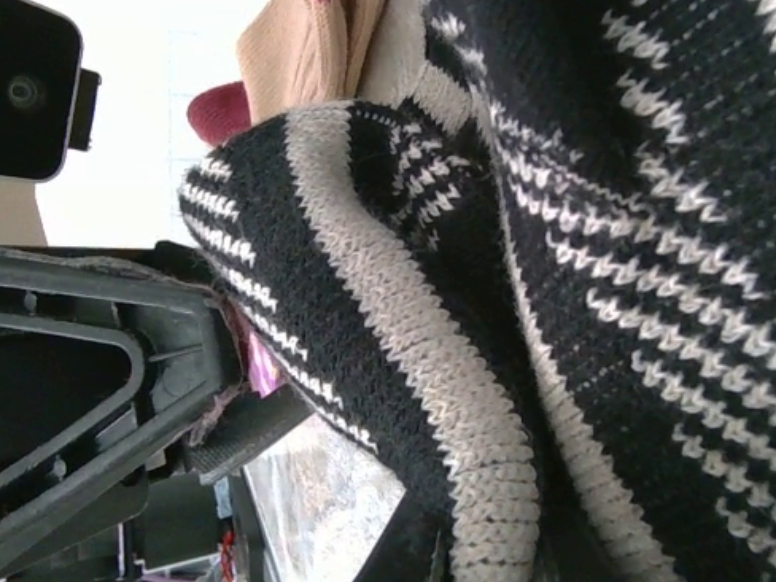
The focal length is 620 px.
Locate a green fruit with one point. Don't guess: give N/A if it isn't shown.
N/A
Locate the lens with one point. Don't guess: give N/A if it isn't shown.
(675,274)
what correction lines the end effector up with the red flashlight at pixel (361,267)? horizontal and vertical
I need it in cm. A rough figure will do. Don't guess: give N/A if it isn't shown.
N/A
